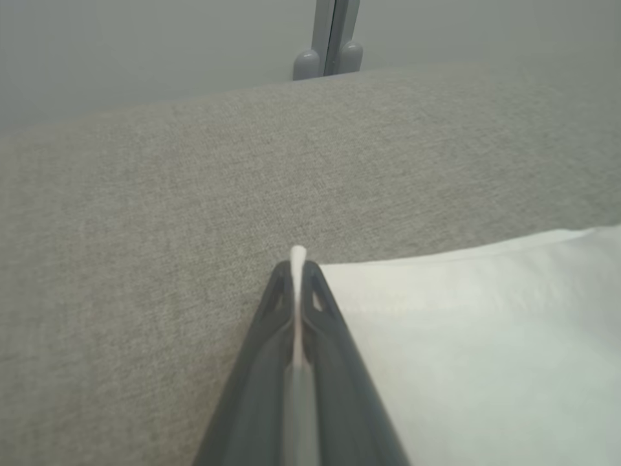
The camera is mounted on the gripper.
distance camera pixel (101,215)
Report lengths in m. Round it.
around 0.11 meters

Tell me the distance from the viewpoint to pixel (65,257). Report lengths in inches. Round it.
around 4 inches

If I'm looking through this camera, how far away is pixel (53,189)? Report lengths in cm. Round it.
around 11 centimeters

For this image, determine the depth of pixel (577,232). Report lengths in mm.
around 123 millimeters

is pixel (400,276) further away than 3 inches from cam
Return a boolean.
true

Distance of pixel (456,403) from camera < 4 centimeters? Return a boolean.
false

